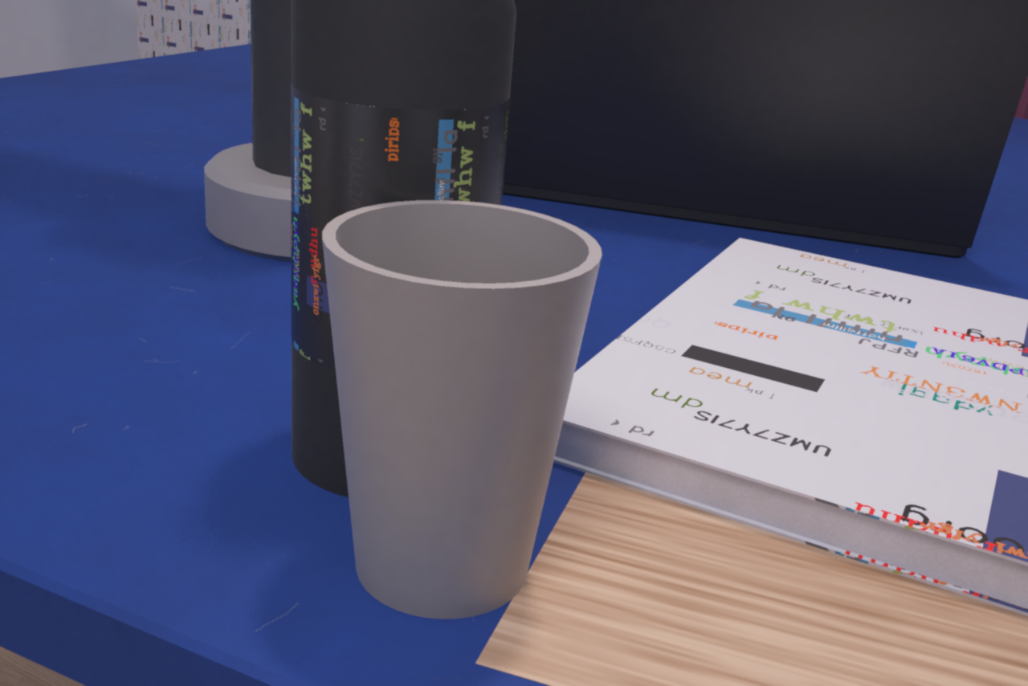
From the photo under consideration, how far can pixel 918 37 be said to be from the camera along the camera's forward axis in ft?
1.724

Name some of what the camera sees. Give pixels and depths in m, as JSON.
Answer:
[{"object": "laptop", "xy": [770, 112], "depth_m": 0.565}]

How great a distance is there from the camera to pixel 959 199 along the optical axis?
568 mm

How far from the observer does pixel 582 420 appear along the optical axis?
33.6 cm

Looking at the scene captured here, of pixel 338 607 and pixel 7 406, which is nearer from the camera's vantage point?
pixel 338 607

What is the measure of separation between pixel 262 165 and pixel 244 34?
1.505 metres

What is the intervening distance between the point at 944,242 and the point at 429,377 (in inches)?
17.35

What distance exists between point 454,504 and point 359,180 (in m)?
0.088

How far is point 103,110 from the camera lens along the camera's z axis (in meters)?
0.755

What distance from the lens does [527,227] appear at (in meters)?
0.274

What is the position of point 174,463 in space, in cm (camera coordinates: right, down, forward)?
(-10.3, 3.7, 32.2)

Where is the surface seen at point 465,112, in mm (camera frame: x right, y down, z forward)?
(-12, -59, 273)

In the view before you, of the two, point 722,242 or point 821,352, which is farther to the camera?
point 722,242

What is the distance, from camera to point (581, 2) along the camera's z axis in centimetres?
55.5

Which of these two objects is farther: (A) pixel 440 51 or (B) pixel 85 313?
(B) pixel 85 313

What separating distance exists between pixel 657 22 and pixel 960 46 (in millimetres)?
149

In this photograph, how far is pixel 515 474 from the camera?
249mm

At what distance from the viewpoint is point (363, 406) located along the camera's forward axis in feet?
0.798
